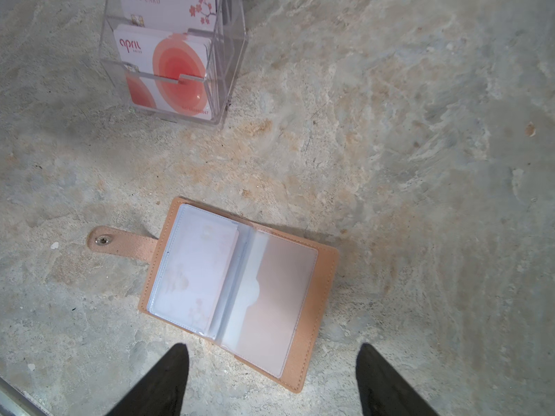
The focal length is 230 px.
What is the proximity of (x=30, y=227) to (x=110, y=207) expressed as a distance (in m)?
0.10

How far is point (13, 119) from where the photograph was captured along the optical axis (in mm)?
263

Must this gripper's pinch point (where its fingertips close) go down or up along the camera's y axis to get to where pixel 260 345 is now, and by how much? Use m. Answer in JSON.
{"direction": "down", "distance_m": 0.055}

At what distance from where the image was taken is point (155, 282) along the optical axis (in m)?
0.21

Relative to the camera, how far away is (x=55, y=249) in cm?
23.1

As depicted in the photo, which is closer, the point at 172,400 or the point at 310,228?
the point at 172,400

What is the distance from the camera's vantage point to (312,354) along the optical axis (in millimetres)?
193

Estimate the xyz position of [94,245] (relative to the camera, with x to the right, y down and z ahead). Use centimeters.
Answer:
(-15.3, 3.0, 18.9)

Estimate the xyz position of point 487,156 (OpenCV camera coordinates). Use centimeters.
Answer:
(17.7, -4.0, 20.7)

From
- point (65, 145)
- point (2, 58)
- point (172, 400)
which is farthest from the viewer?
point (2, 58)

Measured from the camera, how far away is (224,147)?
231 mm

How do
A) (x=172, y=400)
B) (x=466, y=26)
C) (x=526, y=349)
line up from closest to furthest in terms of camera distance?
(x=172, y=400) → (x=526, y=349) → (x=466, y=26)

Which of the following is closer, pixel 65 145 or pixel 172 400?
pixel 172 400

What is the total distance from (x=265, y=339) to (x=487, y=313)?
179mm

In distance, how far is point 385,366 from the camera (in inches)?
3.04

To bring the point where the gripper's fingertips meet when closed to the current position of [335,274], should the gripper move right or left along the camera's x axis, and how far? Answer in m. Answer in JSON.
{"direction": "right", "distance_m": 0.052}

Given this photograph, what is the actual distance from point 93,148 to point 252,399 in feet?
0.92

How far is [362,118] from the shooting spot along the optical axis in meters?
0.22

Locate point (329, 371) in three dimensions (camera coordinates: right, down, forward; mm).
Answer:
(43, 127, 190)

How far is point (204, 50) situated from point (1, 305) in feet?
1.03

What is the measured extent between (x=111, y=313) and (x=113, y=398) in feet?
0.23

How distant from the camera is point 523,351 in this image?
18.0 centimetres

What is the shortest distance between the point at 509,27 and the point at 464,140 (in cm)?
10.5

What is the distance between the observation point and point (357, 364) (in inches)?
3.58

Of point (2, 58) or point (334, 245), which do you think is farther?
point (2, 58)

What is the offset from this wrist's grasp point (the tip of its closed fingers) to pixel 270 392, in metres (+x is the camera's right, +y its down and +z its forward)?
(-0.003, 0.090, 0.098)

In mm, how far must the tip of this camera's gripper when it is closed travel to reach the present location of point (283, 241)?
107
